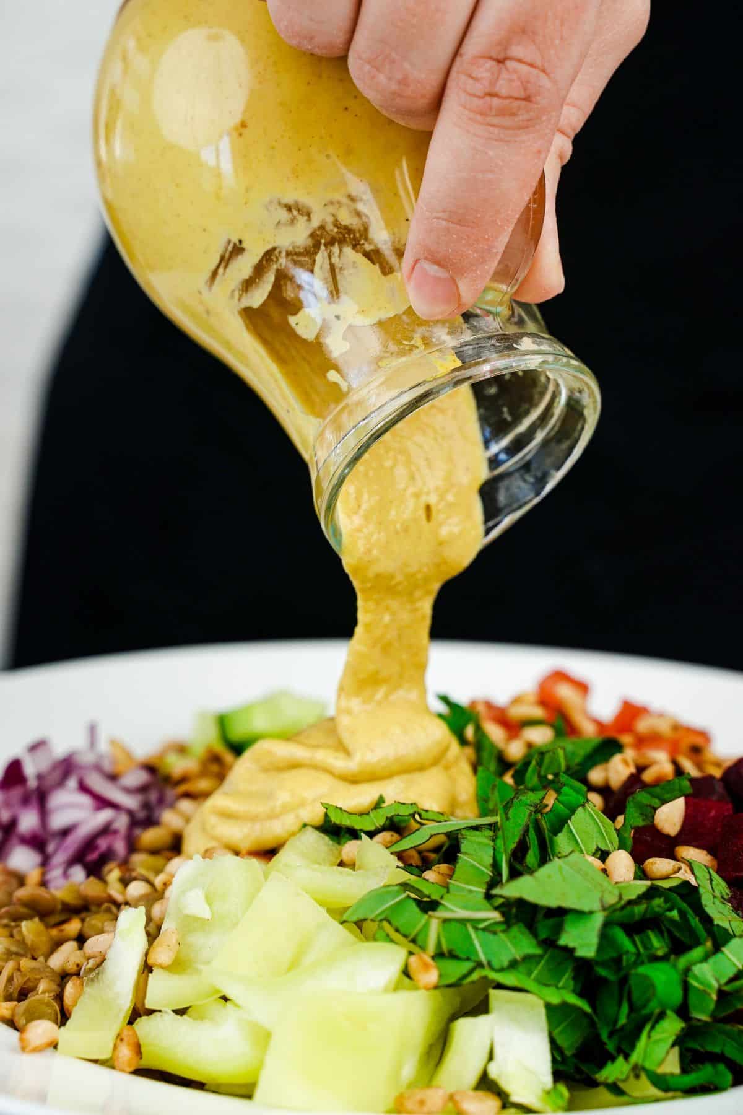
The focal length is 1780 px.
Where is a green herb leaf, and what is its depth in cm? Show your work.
Location: (564, 886)
Endpoints: (497, 886), (614, 886)
Size in pixels = 614 − 497 = 117 px
Physical size ≈ 2.0 cm
Depth = focal length × physical size ÷ size in pixels = 1780 × 2.0 ÷ 117 = 30.4 cm
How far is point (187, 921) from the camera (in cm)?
33.2
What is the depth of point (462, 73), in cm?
28.3
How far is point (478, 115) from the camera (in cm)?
28.3
